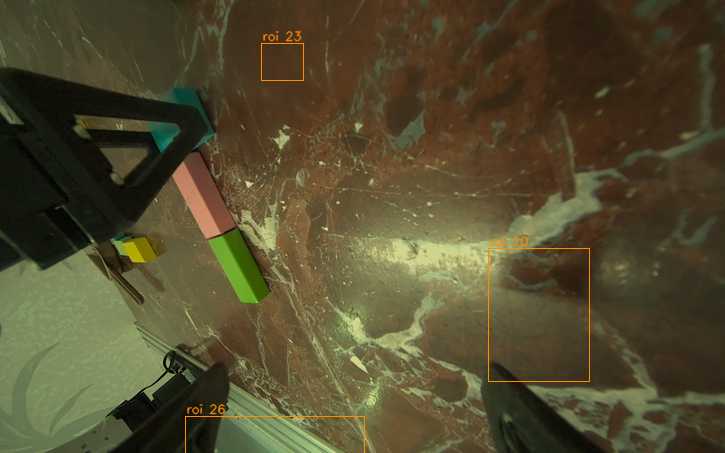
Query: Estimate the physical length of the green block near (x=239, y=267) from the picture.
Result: Estimated 6.0 centimetres.
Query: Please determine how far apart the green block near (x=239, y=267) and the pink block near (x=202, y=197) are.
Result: 5.7 centimetres or so.
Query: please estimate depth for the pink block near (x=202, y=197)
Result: I'd say 19.4 centimetres.
